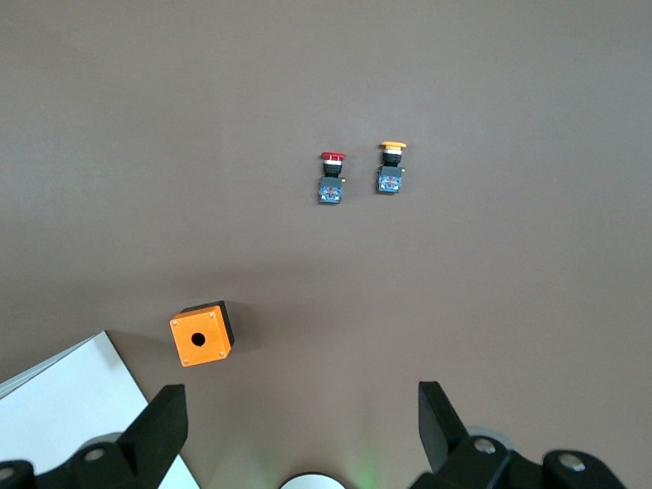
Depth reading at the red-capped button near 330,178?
The camera is 23.9 inches from the red-capped button near 330,178.
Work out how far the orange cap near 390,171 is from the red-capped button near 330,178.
3.7 inches
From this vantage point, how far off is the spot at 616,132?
About 24.6 inches.
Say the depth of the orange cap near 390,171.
Approximately 23.8 inches.
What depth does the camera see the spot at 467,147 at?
24.7 inches from the camera.
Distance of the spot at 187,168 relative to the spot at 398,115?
13.6 inches or so.
